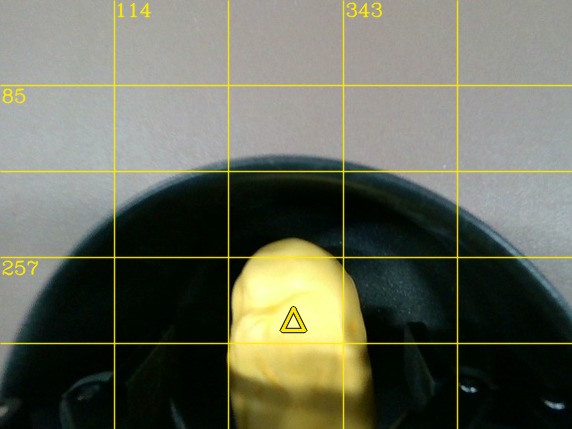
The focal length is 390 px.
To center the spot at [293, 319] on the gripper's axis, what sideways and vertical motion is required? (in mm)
3 millimetres to the right; 19 millimetres up.

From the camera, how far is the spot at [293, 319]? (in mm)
133 millimetres.

